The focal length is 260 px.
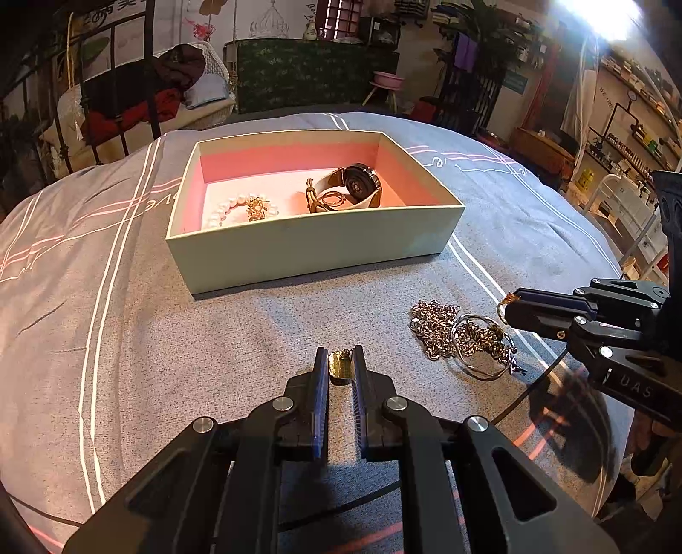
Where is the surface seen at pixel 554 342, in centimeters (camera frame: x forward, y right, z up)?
(15.3, 17.0, -4.4)

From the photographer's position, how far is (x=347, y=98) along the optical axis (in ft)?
7.51

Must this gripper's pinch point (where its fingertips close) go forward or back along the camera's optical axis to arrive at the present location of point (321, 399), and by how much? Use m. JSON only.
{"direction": "back", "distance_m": 0.045}

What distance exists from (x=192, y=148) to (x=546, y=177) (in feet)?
7.11

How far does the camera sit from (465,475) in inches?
2.13

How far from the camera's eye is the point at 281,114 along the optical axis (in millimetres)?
1878

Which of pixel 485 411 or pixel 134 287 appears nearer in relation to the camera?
pixel 485 411

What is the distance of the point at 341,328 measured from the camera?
0.15 m

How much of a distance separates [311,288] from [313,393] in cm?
8.9

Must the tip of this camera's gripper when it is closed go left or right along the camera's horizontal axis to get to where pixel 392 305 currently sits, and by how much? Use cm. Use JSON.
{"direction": "right", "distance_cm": 3.4}

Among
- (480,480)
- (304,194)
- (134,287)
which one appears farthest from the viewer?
(304,194)

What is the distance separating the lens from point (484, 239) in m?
0.23

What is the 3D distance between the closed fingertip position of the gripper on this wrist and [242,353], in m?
0.05

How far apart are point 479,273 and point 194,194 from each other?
0.25m

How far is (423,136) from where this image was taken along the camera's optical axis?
15.56 inches

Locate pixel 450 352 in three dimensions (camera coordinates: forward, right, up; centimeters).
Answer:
(14.9, 6.8, -4.0)

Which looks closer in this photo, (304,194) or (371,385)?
(371,385)

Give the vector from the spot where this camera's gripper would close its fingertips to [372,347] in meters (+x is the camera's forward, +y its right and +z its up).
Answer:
(0.015, 0.018, 0.000)

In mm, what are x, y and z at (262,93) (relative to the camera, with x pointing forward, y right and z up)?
(1803, -701, 1737)

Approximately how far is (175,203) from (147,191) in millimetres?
182

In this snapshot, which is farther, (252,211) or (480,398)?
(252,211)

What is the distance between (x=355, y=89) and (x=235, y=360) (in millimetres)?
3047

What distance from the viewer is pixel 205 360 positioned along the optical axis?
0.411ft

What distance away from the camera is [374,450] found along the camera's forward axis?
65 mm

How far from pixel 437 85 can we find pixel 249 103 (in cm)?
194.8

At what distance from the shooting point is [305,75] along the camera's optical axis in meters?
1.87

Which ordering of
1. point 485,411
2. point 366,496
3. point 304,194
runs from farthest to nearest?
point 304,194, point 485,411, point 366,496
